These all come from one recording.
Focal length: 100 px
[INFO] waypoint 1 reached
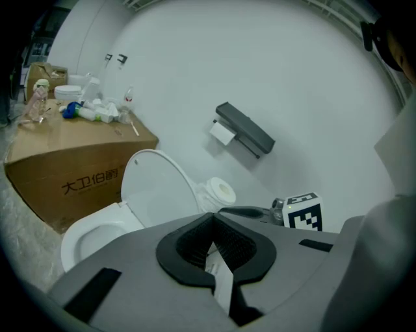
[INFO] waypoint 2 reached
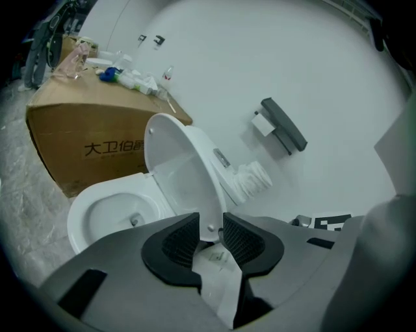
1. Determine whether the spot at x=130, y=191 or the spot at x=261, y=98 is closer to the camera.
spot at x=130, y=191
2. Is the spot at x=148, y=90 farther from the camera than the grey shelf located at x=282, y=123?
Yes
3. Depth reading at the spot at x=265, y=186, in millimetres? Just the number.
271
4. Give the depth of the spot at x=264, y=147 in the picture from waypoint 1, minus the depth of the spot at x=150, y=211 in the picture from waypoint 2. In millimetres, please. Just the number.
-69
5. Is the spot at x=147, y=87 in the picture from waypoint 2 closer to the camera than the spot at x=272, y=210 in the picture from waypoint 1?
No
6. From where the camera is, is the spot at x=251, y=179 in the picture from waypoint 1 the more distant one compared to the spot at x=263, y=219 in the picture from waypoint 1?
Yes
